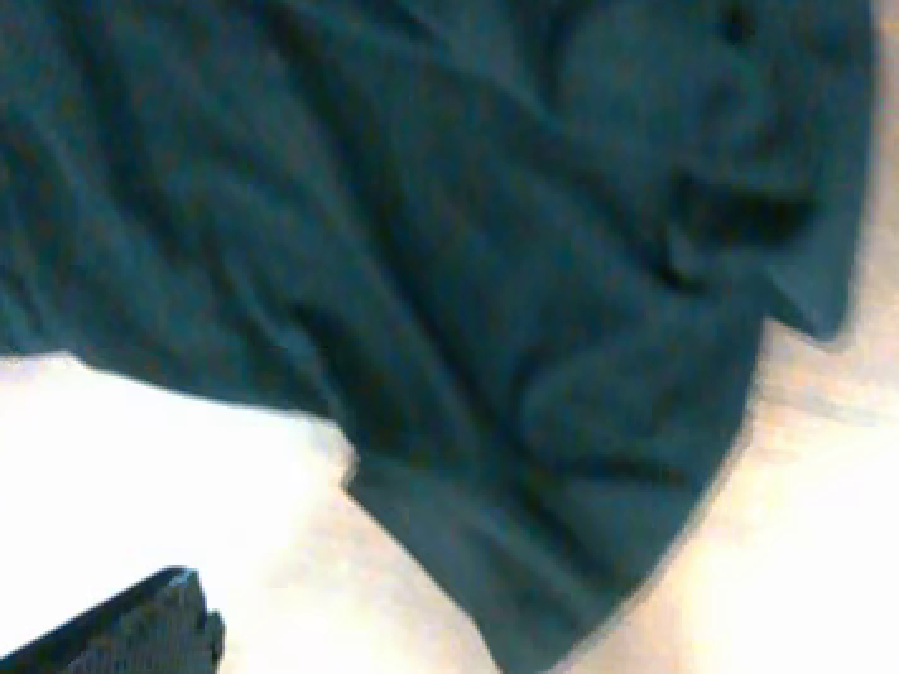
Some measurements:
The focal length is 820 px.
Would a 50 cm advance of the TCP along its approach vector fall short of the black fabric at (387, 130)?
nope
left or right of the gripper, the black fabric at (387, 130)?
Going by the photo, left.
